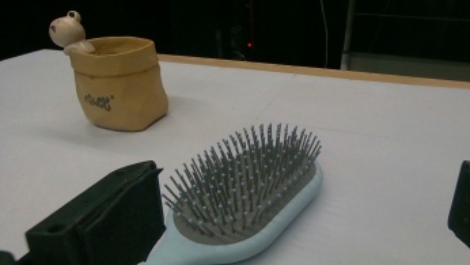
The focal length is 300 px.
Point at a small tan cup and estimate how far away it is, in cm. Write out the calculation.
Pixel: (121, 97)
Endpoints: (76, 92), (159, 76)
Size in the image = √((159 − 76)² + (92 − 76)²) = 85 px
Physical size ≈ 8.0 cm
Depth = focal length × physical size ÷ size in the image = 300 × 8.0 ÷ 85 = 28.2 cm
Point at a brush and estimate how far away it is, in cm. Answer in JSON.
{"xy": [234, 222], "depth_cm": 16.1}
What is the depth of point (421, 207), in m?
0.202
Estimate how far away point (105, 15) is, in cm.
122.3
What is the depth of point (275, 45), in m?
1.790
